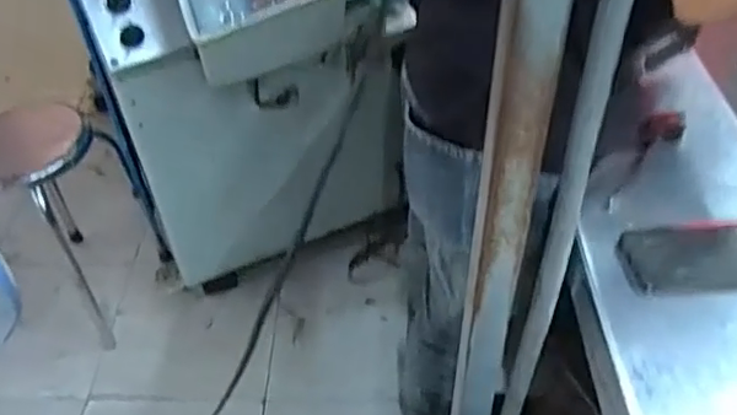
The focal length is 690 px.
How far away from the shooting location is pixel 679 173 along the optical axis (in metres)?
0.804

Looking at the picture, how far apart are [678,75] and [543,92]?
62.5 centimetres

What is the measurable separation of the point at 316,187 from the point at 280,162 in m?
0.128

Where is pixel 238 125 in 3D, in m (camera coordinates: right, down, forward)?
(-0.277, -0.173, 1.441)

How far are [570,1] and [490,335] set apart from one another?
27.9cm

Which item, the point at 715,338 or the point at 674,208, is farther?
the point at 674,208

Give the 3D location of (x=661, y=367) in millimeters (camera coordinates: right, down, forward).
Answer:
(258, 142, 623)

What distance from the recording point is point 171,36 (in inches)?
45.04

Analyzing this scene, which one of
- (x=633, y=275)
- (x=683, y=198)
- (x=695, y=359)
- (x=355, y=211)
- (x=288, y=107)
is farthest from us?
(x=355, y=211)

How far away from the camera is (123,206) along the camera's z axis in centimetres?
173.3

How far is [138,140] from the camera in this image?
4.317ft

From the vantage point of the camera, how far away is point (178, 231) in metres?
1.542

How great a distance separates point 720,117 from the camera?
88.8 centimetres

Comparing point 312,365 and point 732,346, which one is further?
point 312,365

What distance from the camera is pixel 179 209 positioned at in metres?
1.502

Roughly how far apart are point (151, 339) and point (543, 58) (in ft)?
4.767

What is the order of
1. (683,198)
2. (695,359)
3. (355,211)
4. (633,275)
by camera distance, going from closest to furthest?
(695,359)
(633,275)
(683,198)
(355,211)

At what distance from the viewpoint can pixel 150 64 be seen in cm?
118.3

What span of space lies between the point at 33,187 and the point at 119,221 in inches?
16.14

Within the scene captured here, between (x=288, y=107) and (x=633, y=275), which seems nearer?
(x=633, y=275)

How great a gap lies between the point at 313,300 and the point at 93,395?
1.836ft

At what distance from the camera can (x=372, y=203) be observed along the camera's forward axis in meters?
1.731

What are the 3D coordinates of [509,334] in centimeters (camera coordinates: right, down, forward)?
(11.2, 10.2, 55.8)
